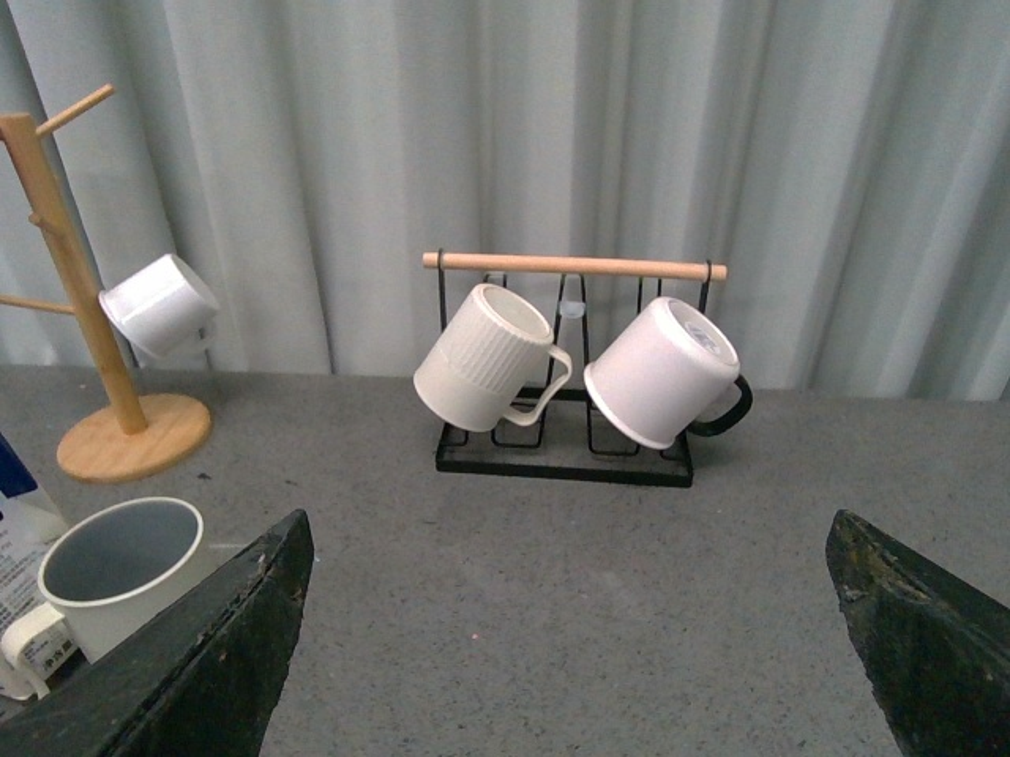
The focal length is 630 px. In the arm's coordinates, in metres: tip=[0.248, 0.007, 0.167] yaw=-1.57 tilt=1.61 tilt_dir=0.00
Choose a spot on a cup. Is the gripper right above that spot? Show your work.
Cup: pixel (119, 576)
Where the gripper would land: below the image
Gap right in the image: about -0.249 m
Gap up in the image: about 0.202 m
Image right, in the arm's axes = (cos(yaw), sin(yaw)) = (cos(-1.57), sin(-1.57)) = (0.001, -1.000)
Image up, in the arm's axes = (-sin(yaw), cos(yaw)) = (1.000, 0.001)
Move = gap right * image right + gap up * image up = -0.249 * (0.001, -1.000) + 0.202 * (1.000, 0.001) = (0.202, 0.249) m
Target = tip + move = (0.248, 0.007) + (0.202, 0.249) = (0.450, 0.256) m
Distance to move = sqrt(0.202^2 + 0.249^2) = 0.321 m
Lined up (within 0.02 m)? 0.321 >= 0.02, so no
